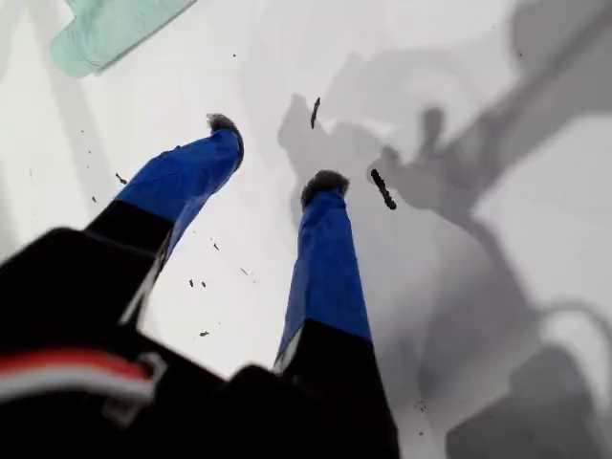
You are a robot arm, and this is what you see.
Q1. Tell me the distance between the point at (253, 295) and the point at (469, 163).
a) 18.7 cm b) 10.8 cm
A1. b

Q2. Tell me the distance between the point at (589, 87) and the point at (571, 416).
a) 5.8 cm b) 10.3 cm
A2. b

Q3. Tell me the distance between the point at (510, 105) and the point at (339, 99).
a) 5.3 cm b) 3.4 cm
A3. a

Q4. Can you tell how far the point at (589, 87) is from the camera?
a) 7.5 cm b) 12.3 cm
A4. b

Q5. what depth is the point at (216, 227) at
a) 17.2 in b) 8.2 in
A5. b

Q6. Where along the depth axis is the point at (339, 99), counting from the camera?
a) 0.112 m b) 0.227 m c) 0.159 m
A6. c

